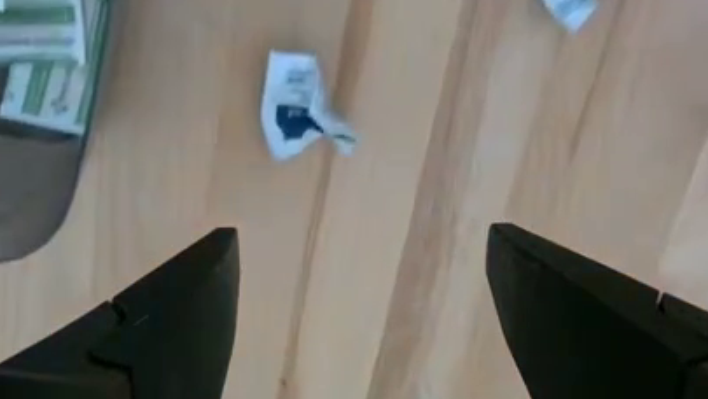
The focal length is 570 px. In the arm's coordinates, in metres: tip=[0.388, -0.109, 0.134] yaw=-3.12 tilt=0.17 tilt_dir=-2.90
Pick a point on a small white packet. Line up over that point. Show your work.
Small white packet: pixel (296, 116)
Going straight down, the gripper lands at: (279, 96)
Error right in the image ~ 0.007 m
Error up in the image ~ -0.008 m
Image right, in the arm's axes = (cos(yaw), sin(yaw)) = (cos(-3.12), sin(-3.12)) = (-1.000, -0.022)
Image up, in the arm's axes = (-sin(yaw), cos(yaw)) = (0.022, -1.000)
Move = error right * image right + error up * image up = 0.007 * (-1.000, -0.022) + (-0.008) * (0.022, -1.000) = (-0.007, 0.008) m
Goal = tip + move = (0.388, -0.109) + (-0.007, 0.008) = (0.381, -0.101) m
Distance to move = sqrt((-0.007)**2 + 0.008**2) = 0.011 m
Lined up before the move (within 0.02 m)? 0.011 < 0.02, so yes
